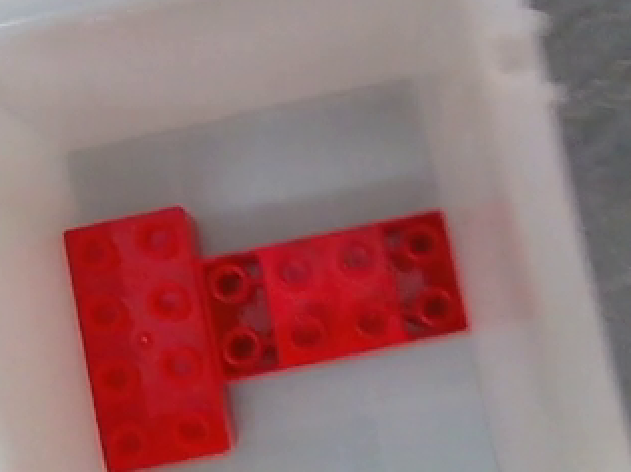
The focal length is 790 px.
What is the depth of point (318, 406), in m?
0.21
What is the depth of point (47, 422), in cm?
16.1
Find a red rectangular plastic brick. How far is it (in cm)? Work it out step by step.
Location: (137, 268)
Edge pixels: (124, 219), (173, 463)
Span in the image = √((173 − 124)² + (463 − 219)²) = 249 px
True span ≈ 6.1 cm
Distance from the camera = focal length × true span / span in the image = 790 × 6.1 / 249 = 19.4 cm
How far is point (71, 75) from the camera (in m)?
0.17
